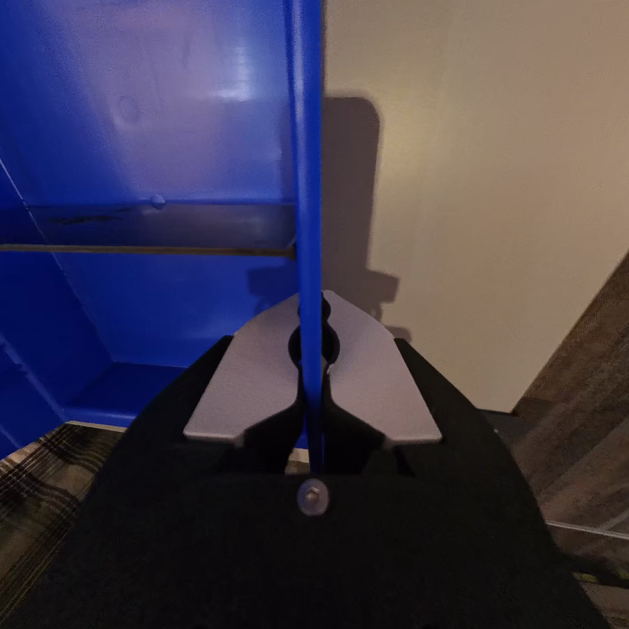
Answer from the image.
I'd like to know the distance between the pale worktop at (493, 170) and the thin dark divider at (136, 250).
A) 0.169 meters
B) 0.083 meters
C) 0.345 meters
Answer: A
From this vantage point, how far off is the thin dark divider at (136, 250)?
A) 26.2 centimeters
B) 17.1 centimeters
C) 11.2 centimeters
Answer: C
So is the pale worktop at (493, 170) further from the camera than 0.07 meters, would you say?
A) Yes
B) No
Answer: A
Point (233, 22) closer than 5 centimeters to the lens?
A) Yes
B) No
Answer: B
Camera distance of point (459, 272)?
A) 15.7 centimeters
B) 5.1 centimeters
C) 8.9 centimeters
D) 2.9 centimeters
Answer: A
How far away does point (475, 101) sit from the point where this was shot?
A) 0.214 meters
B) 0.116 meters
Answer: B
